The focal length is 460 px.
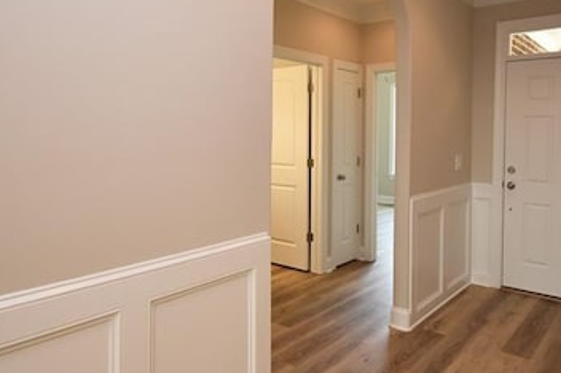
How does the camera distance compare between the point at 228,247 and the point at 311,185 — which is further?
the point at 311,185

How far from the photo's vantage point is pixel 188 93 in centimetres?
162

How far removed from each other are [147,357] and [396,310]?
2.03m

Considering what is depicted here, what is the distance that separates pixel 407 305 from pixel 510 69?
7.03ft

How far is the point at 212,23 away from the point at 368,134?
10.8ft

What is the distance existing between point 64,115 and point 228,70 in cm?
63

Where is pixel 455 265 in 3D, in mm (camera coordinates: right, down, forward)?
(1465, 647, 3758)

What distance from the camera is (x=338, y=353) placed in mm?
2910

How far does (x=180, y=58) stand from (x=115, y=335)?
925 millimetres

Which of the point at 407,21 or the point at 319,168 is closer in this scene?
the point at 407,21

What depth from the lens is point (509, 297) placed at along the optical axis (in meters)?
3.71

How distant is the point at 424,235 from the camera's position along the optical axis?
3.27 m

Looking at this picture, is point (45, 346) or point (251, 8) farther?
point (251, 8)

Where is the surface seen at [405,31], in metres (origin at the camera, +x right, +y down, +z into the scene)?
(0.84, -1.04, 2.90)

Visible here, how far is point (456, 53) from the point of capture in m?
3.51

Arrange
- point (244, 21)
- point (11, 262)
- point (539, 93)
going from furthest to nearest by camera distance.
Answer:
point (539, 93)
point (244, 21)
point (11, 262)

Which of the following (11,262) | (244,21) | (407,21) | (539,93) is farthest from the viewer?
(539,93)

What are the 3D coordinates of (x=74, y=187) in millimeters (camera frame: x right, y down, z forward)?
(-585, -5, 1373)

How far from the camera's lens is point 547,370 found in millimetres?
2609

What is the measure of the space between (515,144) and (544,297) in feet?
4.19

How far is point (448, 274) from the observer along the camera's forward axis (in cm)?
366

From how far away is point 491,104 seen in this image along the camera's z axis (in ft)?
12.3

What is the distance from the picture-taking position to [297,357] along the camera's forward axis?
2.87 metres
